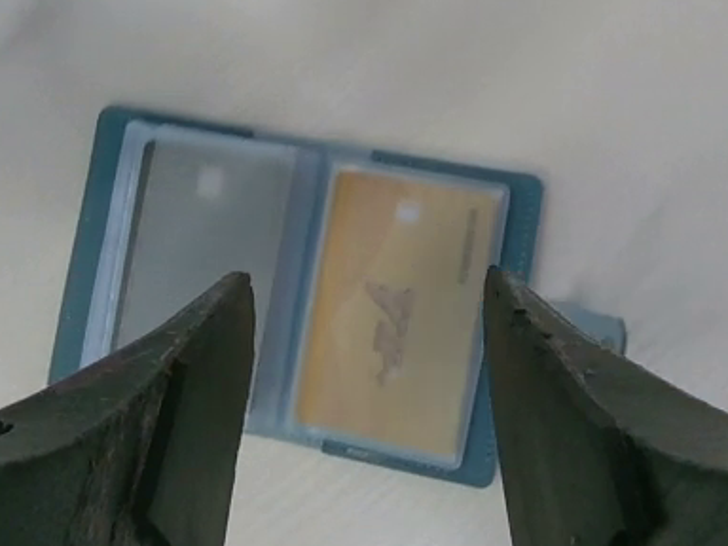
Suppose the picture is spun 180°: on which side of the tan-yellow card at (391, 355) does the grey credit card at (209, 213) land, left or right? right
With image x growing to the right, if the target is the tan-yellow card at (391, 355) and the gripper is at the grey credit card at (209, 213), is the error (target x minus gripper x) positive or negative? positive
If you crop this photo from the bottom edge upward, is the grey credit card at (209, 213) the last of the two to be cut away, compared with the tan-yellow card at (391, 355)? yes
